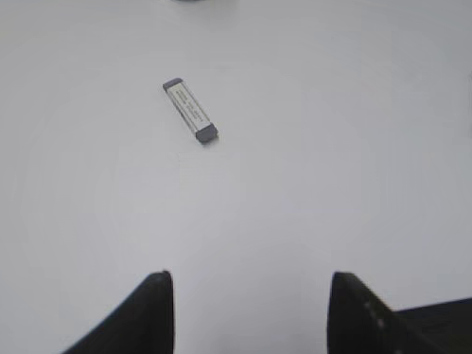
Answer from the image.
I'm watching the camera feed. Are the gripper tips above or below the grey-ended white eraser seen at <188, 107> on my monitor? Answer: below
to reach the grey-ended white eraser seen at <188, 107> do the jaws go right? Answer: no
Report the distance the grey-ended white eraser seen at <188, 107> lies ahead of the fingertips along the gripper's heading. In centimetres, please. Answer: 25.9 cm
